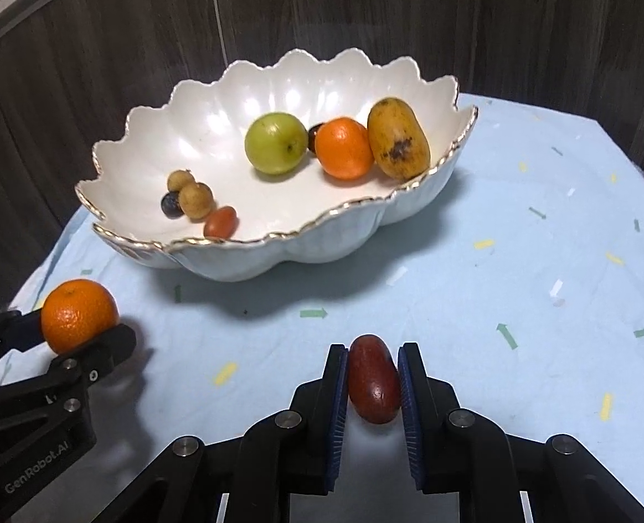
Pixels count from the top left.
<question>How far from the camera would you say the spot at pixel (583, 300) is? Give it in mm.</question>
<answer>154</answer>
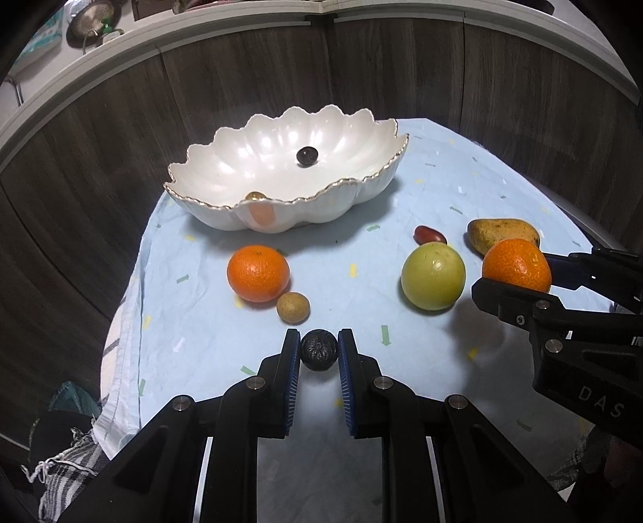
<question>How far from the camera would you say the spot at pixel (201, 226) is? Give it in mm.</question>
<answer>265</answer>
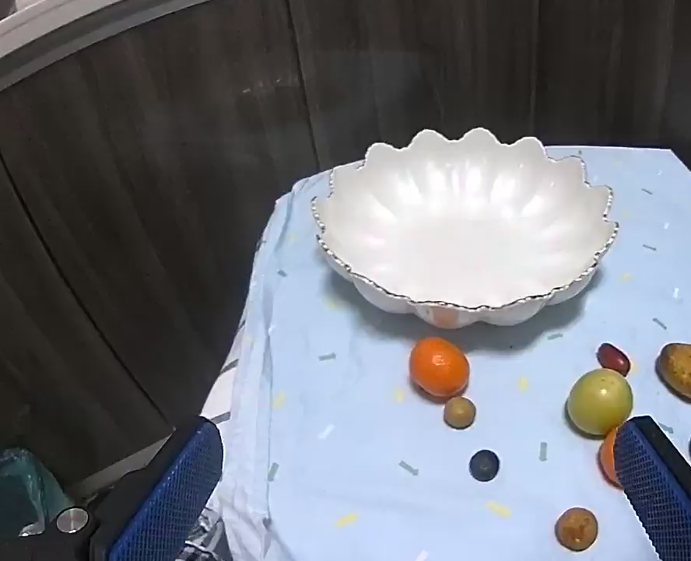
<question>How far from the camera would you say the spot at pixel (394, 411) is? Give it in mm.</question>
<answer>350</answer>
